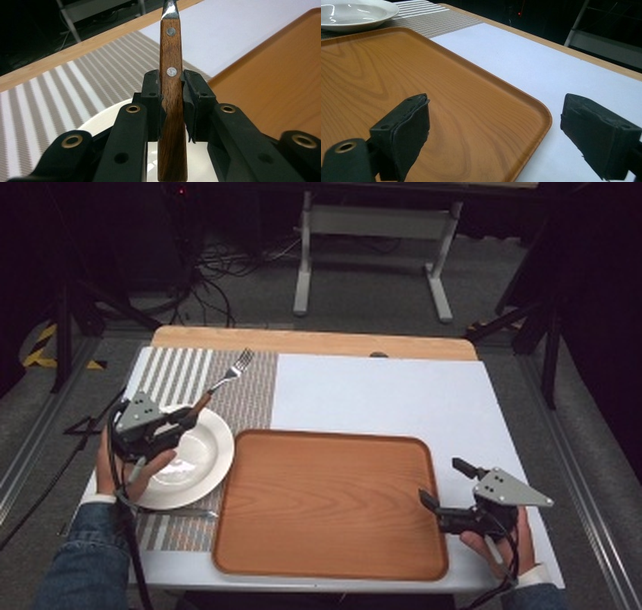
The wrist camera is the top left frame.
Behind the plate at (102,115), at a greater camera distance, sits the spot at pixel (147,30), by 20 centimetres.
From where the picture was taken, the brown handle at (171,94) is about 10 centimetres away.
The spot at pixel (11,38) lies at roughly 122 centimetres from the camera.
